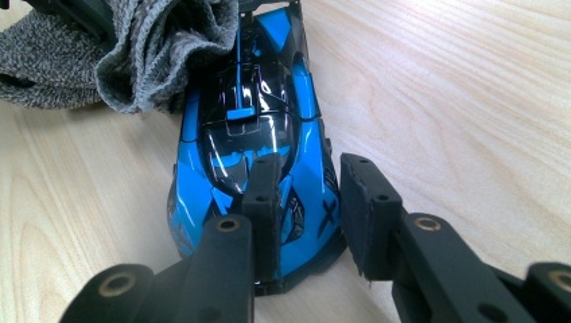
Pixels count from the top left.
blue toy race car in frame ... yes
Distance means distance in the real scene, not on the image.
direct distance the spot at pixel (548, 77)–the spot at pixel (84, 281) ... 23.7 centimetres
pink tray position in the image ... pink tray not found
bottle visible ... no
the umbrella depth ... not found
